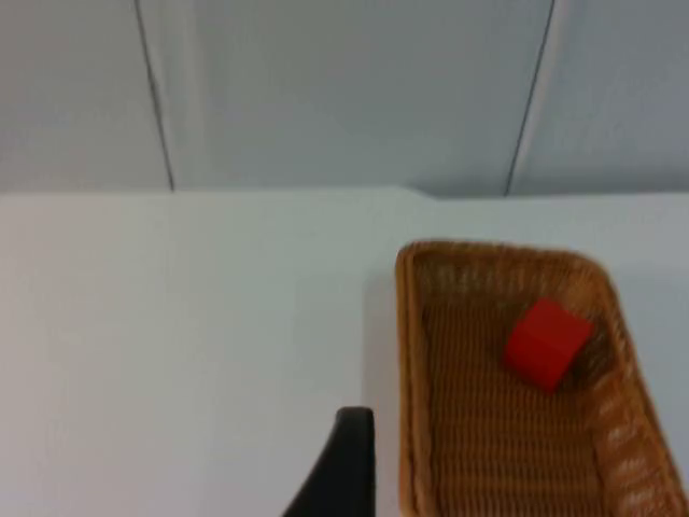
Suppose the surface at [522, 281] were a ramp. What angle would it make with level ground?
About 75°

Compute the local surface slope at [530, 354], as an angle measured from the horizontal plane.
About 89°

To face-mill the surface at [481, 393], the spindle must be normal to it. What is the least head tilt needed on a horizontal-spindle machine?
About 88°

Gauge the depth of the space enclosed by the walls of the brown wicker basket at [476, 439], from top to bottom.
About 5 cm

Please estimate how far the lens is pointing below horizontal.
About 42°

